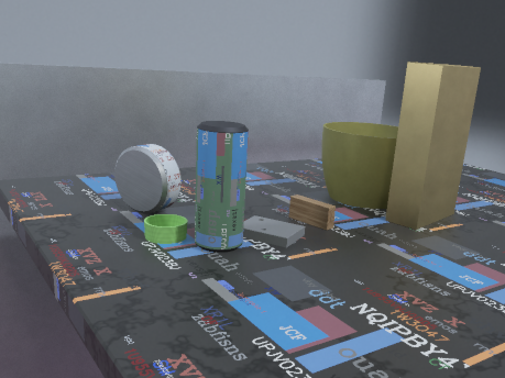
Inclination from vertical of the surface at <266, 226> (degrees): 89 deg
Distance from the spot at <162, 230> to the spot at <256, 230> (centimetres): 11 cm
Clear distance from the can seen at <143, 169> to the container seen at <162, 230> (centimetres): 4 cm
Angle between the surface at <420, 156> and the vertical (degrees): 0 deg
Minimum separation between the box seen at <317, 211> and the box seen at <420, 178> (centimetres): 9 cm
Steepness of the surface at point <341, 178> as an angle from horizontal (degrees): 77 deg
